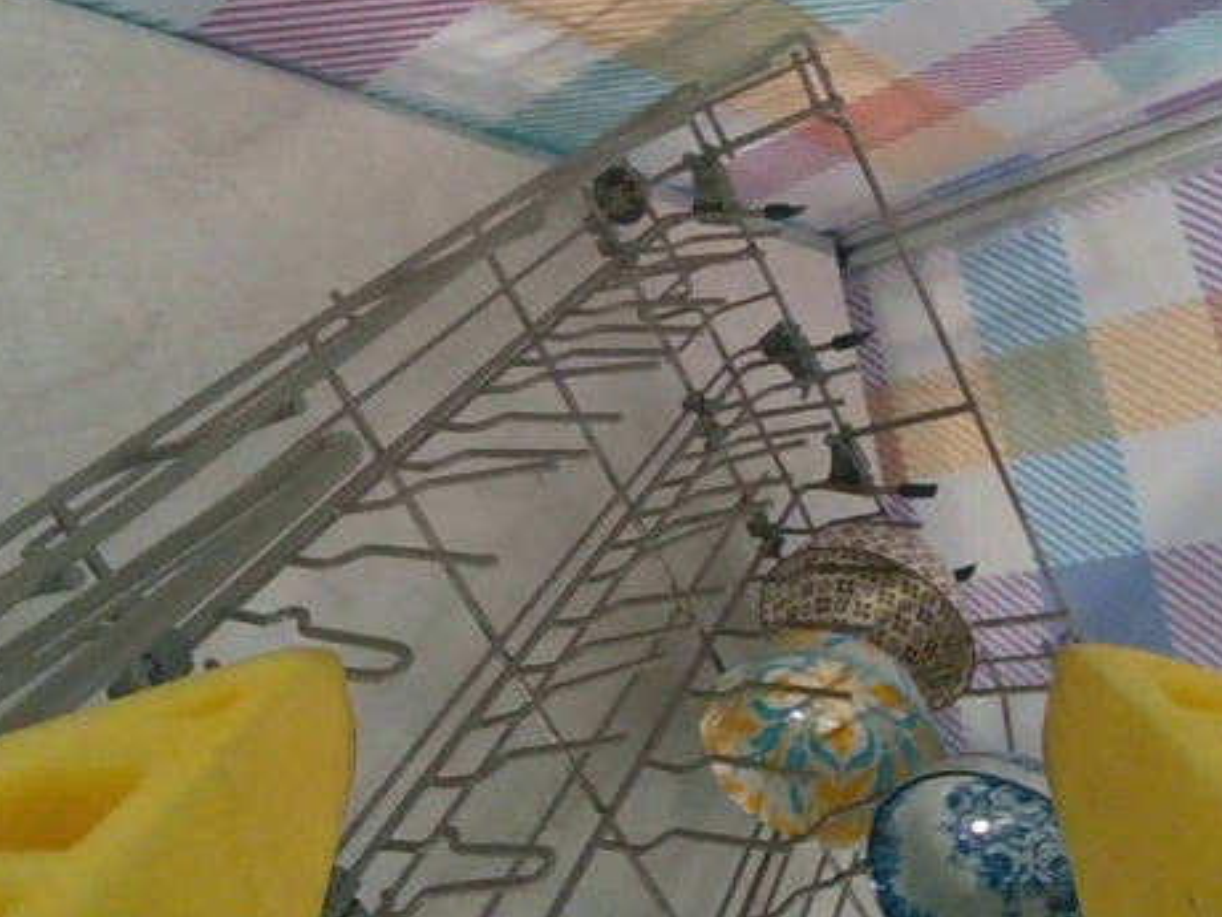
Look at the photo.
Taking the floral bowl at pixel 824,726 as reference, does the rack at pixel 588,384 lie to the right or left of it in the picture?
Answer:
Left
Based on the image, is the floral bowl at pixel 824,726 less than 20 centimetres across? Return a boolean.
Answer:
True
